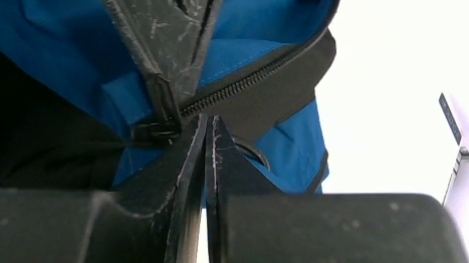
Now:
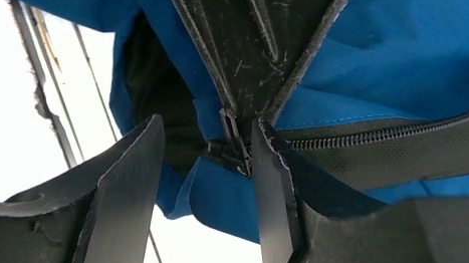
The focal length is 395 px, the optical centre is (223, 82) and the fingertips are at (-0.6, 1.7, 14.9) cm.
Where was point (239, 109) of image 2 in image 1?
[164, 72]
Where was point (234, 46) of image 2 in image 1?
[144, 6]
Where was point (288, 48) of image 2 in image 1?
out of view
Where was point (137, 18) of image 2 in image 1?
out of view
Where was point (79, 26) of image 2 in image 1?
out of view
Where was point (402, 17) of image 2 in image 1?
out of view
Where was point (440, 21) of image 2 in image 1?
out of view
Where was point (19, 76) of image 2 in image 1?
out of view
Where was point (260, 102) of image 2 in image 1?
[183, 59]
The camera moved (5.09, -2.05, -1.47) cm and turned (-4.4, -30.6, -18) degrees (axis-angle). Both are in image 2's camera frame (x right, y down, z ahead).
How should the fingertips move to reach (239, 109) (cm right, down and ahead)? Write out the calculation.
In image 1: (164, 72)
Lens distortion: small
With the camera's turn undone = (164, 72) rotated by (4.4, 30.6, 18) degrees = (392, 56)
Shift in x = 392 - 239 = 153 px
Pixels from centre = 392 - 223 = 169 px
Depth = (focal length × move right - pixels from centre × move ahead) / shift = (395 × 5.09 - 169 × (-1.47)) / 153 = (2010.55 - (-248.43)) / 153 = 2258.98 / 153 = 14.8 cm
Right of the camera = (x - centre x) × depth / focal length = (239 - 223) × 14.8 / 395 = 0.6 cm
Down from the camera = (y - centre y) × depth / focal length = (109 - 82) × 14.8 / 395 = 1.0 cm
From the fingertips = (right, down, depth) - fingertips = (0.6, 1.0, 14.8) - (-0.6, 1.7, 14.9) = (1.2, -0.7, -0.1) cm
Between the fingers? yes
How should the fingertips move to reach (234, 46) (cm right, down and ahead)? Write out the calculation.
In image 1: (144, 6)
Lens distortion: small
With the camera's turn undone = (144, 6) rotated by (4.4, 30.6, 18) degrees = (394, -19)
Shift in x = 394 - 234 = 160 px
Pixels from centre = 394 - 223 = 171 px
Depth = (focal length × move right - pixels from centre × move ahead) / shift = (395 × 5.09 - 171 × (-1.47)) / 160 = (2010.55 - (-251.37)) / 160 = 2261.92 / 160 = 14.1 cm
Right of the camera = (x - centre x) × depth / focal length = (234 - 223) × 14.1 / 395 = 0.4 cm
Down from the camera = (y - centre y) × depth / focal length = (46 - 82) × 14.1 / 395 = -1.3 cm
From the fingertips = (right, down, depth) - fingertips = (0.4, -1.3, 14.1) - (-0.6, 1.7, 14.9) = (1.0, -3.0, -0.8) cm
Between the fingers? no
